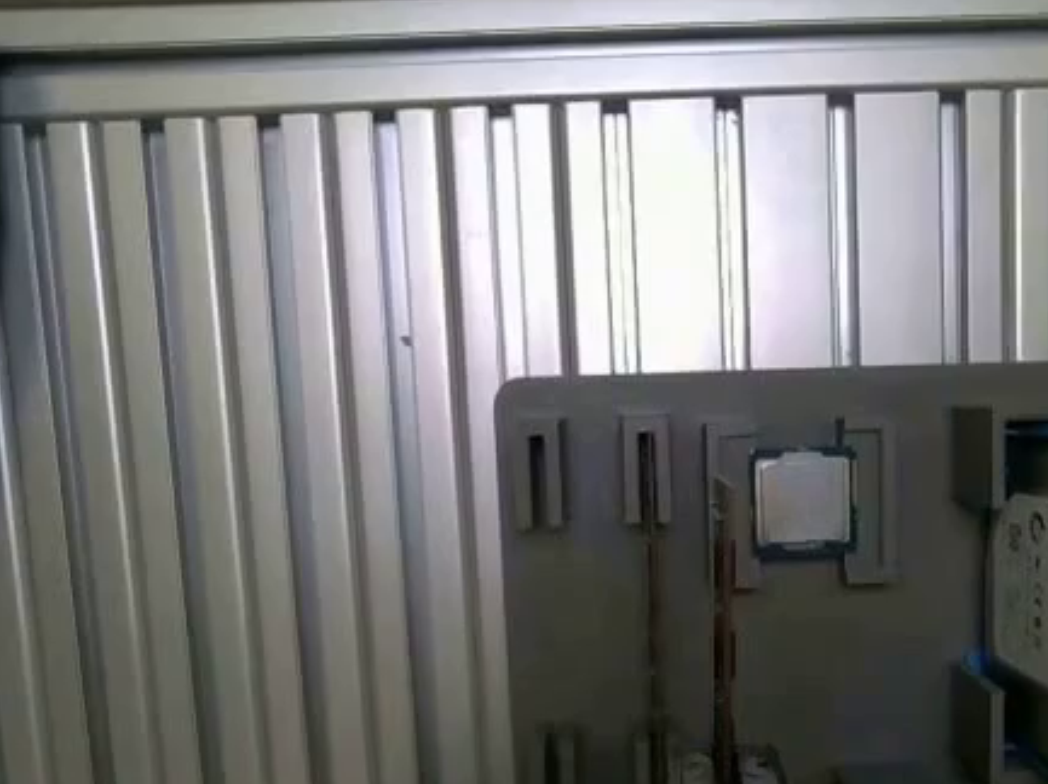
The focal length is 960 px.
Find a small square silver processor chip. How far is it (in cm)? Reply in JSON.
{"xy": [799, 502], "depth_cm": 32.5}
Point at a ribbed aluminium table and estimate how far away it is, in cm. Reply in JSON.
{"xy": [240, 523], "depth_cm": 34.0}
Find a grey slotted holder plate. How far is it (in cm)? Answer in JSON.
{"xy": [577, 647], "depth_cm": 34.0}
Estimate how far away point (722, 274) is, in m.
0.34
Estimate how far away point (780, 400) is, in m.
0.33
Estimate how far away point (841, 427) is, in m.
0.33
